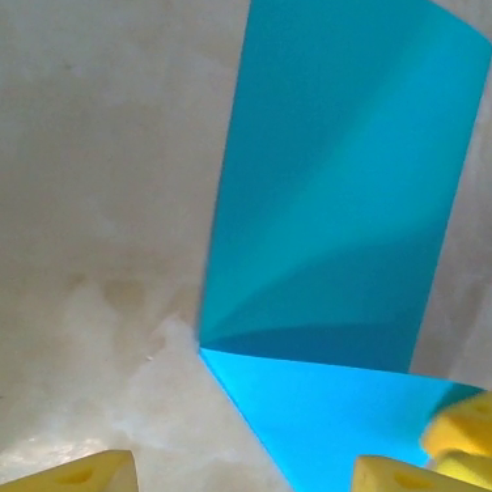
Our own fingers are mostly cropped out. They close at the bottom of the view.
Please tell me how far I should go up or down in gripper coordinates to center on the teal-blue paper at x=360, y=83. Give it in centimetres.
up 6.2 centimetres
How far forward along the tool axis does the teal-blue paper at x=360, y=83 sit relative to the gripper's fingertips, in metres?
around 0.073 metres
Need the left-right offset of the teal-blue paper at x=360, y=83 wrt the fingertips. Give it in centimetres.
right 3.0 centimetres
